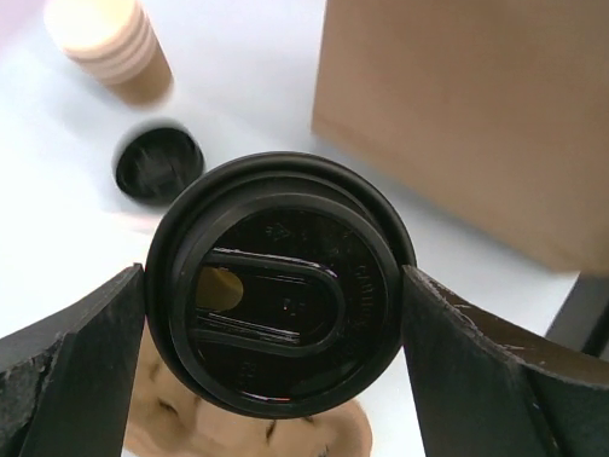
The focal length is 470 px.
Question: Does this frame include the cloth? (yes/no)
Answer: no

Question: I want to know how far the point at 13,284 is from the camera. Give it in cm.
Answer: 49.2 centimetres

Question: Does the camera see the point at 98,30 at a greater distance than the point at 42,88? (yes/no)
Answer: no

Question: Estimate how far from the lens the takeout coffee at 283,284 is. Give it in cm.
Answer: 14.3 centimetres

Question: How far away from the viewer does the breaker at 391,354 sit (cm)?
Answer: no breaker in this image

